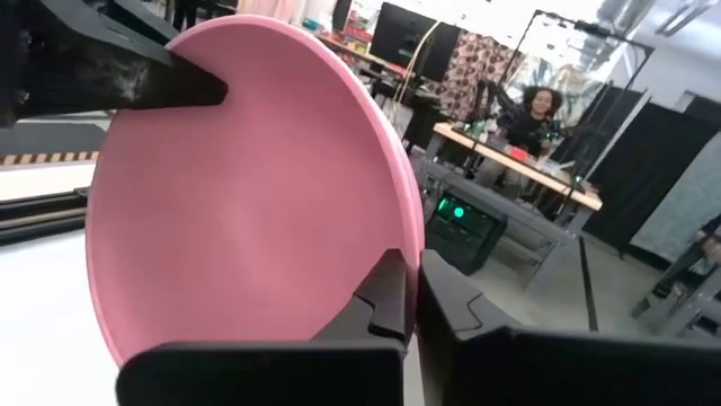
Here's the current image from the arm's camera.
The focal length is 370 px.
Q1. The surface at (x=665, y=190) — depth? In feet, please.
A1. Around 13.2 feet.

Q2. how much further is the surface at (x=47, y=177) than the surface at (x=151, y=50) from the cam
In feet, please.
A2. By about 1.5 feet.

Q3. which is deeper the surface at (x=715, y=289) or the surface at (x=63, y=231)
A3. The surface at (x=715, y=289), I'd say.

